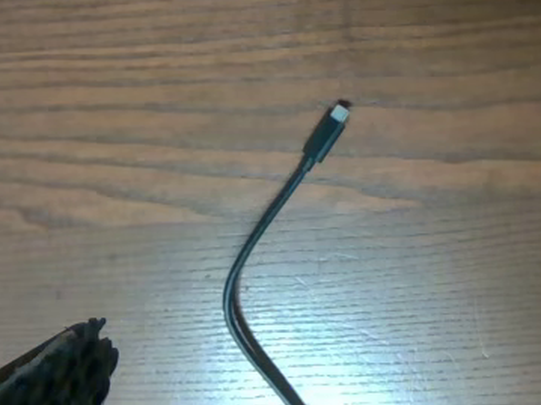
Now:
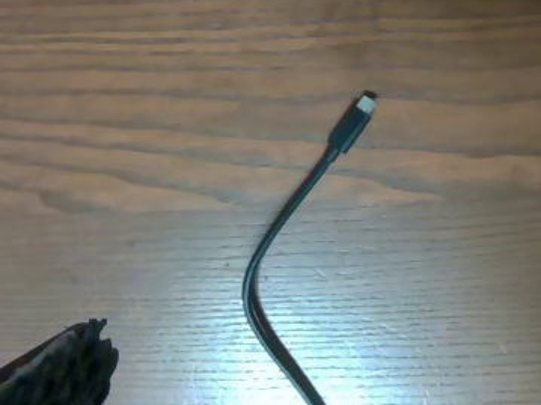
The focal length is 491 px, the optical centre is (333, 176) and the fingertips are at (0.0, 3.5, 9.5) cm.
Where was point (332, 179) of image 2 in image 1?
[309, 188]
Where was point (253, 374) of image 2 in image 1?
[238, 383]
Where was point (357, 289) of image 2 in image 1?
[338, 297]
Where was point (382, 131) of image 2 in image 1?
[357, 139]
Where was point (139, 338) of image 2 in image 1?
[124, 350]
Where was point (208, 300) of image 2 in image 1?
[191, 311]
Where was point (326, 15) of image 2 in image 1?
[298, 25]
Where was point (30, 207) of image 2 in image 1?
[12, 223]
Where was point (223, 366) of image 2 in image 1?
[208, 376]
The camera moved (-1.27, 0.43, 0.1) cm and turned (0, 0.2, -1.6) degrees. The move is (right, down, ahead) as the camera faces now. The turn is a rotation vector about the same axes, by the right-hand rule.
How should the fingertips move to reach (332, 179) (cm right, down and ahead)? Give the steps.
Same point in image 1: (309, 188)
Lens distortion: small
Without the rotation = (309, 188) rotated by (0, -0.2, 1.6) degrees = (307, 187)
Parallax in x = 307 − 332 = -25 px
Pixels from centre = 307 − 333 = -26 px
Depth = (focal length × move right − pixels from centre × move ahead) ÷ parallax = (491 × (-1.27) − (-26) × 0.1) ÷ (-25) = (-623.57 − (-2.6)) ÷ (-25) = -620.97 ÷ (-25) = 24.8 cm
Right of the camera = (x − centre x) × depth ÷ focal length = (332 − 333) × 24.8 ÷ 491 = -0.1 cm
Down from the camera = (y − centre y) × depth ÷ focal length = (179 − 176) × 24.8 ÷ 491 = 0.2 cm
Offset = (right, down, depth) − fingertips = (-0.1, 0.2, 24.8) − (0.0, 3.5, 9.5) = (-0.1, -3.3, 15.3) cm
Between the fingers? no
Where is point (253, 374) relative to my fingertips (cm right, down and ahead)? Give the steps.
Same point in image 1: (238, 383)
Lens distortion: small
Without the rotation = (238, 383) rotated by (0, -0.2, 1.6) degrees = (230, 380)
Parallax in x = 230 − 253 = -23 px
Pixels from centre = 230 − 333 = -103 px
Depth = (focal length × move right − pixels from centre × move ahead) ÷ parallax = (491 × (-1.27) − (-103) × 0.1) ÷ (-23) = (-623.57 − (-10.3)) ÷ (-23) = -613.27 ÷ (-23) = 26.7 cm
Right of the camera = (x − centre x) × depth ÷ focal length = (253 − 333) × 26.7 ÷ 491 = -4.4 cm
Down from the camera = (y − centre y) × depth ÷ focal length = (374 − 176) × 26.7 ÷ 491 = 10.8 cm
Offset = (right, down, depth) − fingertips = (-4.4, 10.8, 26.7) − (0.0, 3.5, 9.5) = (-4.4, 7.3, 17.2) cm
Between the fingers? no
